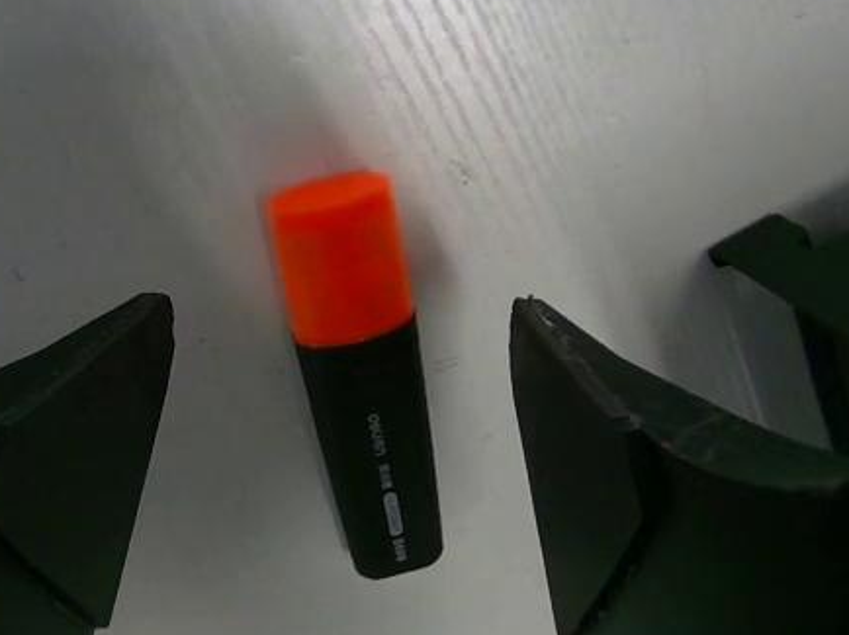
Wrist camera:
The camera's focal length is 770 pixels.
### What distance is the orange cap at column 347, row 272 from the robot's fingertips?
1.0 cm

